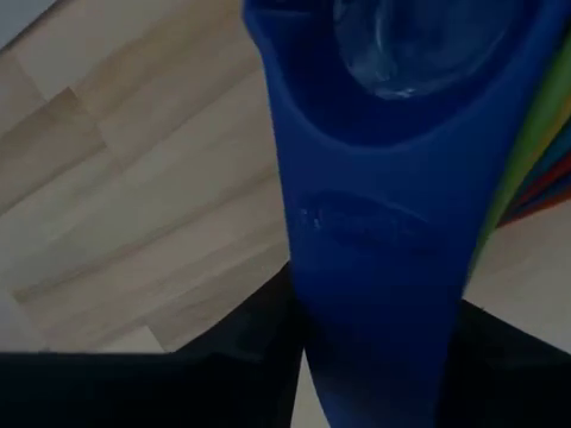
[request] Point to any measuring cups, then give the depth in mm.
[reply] (396, 203), 65 mm
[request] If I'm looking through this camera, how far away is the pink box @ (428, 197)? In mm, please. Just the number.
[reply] not in frame
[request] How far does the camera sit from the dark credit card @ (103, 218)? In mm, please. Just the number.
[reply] not found
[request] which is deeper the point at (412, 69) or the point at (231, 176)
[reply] point at (231, 176)
